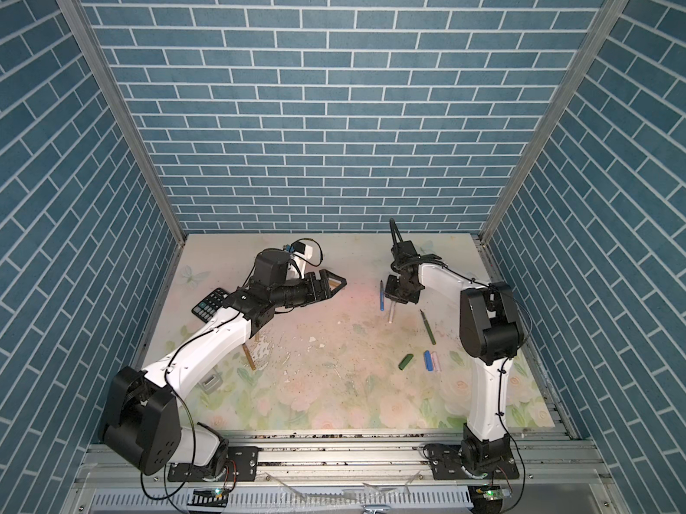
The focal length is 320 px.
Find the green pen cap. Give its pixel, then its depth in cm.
(409, 357), 92.3 cm
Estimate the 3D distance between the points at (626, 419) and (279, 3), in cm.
119.7
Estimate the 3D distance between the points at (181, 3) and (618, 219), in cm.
109.1
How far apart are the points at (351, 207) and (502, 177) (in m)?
0.511
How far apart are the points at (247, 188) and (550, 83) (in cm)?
92.5
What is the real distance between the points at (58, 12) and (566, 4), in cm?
112.8
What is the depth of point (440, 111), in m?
0.906
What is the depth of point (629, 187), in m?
0.687
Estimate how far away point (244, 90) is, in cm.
86.0
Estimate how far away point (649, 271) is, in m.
0.650
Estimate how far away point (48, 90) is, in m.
0.670
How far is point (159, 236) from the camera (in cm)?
112.7
